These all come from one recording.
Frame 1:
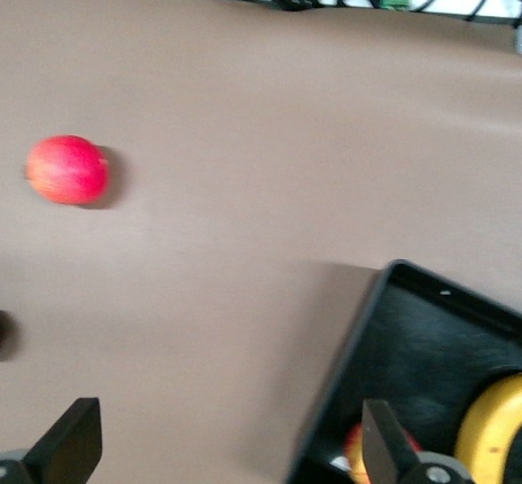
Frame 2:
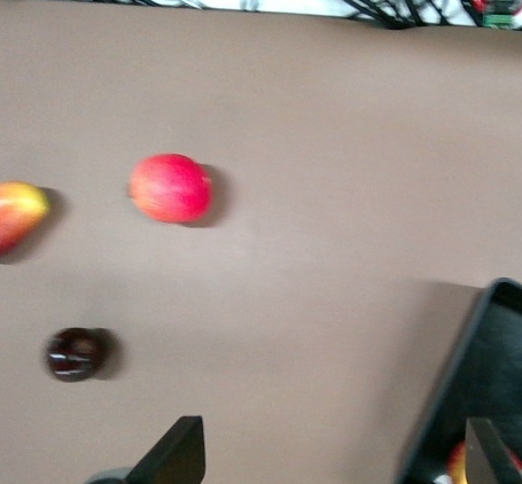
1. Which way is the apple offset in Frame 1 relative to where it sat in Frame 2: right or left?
left
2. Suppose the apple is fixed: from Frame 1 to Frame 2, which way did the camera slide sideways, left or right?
left
